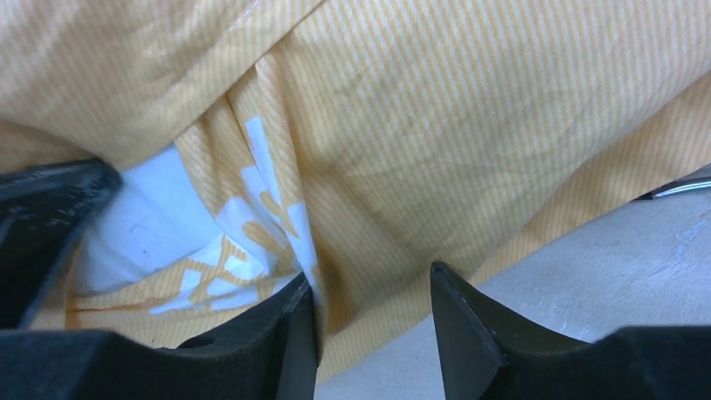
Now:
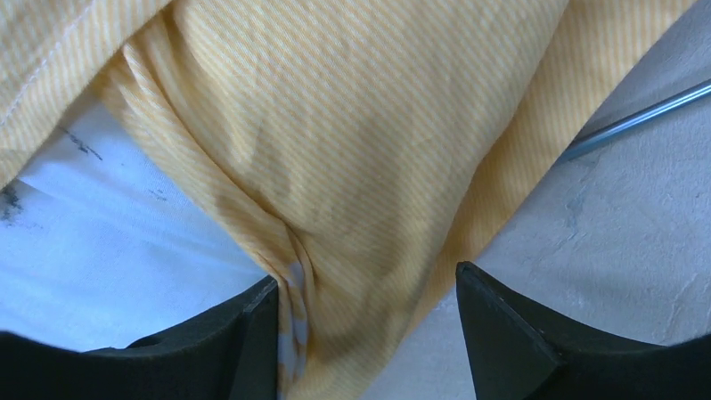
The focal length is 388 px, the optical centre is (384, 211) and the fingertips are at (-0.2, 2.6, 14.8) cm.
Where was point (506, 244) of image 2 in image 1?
[604, 257]
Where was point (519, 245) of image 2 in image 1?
[617, 261]
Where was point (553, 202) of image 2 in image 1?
[665, 229]
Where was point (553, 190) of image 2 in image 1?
[670, 217]
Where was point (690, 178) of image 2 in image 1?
out of view
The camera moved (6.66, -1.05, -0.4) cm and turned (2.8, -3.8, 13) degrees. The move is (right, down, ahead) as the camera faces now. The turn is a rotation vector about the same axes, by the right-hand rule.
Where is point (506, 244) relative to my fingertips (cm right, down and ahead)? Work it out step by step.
In image 1: (604, 257)
Lens distortion: small
Corrected for the turn = (604, 257) rotated by (-2.8, 3.8, -13) degrees = (647, 222)
Shift in x = 647 - 506 = 141 px
Pixels from centre = 647 - 384 = 263 px
Depth = (focal length × move right - pixels from centre × move ahead) / shift = (388 × 6.66 - 263 × (-0.4)) / 141 = (2584.08 - (-105.2)) / 141 = 2689.28 / 141 = 19.1 cm
Right of the camera = (x - centre x) × depth / focal length = (506 - 384) × 19.1 / 388 = 6.0 cm
Down from the camera = (y - centre y) × depth / focal length = (244 - 211) × 19.1 / 388 = 1.6 cm
From the fingertips = (right, down, depth) - fingertips = (6.0, 1.6, 19.1) - (-0.2, 2.6, 14.8) = (6.2, -1.0, 4.3) cm
Is that point where the fingertips would close? no
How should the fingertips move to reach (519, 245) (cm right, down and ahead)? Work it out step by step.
In image 1: (617, 261)
Lens distortion: small
Corrected for the turn = (617, 261) rotated by (-2.8, 3.8, -13) degrees = (662, 223)
Shift in x = 662 - 519 = 143 px
Pixels from centre = 662 - 384 = 278 px
Depth = (focal length × move right - pixels from centre × move ahead) / shift = (388 × 6.66 - 278 × (-0.4)) / 143 = (2584.08 - (-111.2)) / 143 = 2695.28 / 143 = 18.8 cm
Right of the camera = (x - centre x) × depth / focal length = (519 - 384) × 18.8 / 388 = 6.5 cm
Down from the camera = (y - centre y) × depth / focal length = (245 - 211) × 18.8 / 388 = 1.6 cm
From the fingertips = (right, down, depth) - fingertips = (6.5, 1.6, 18.8) - (-0.2, 2.6, 14.8) = (6.7, -1.0, 4.0) cm
Is that point where the fingertips would close? no
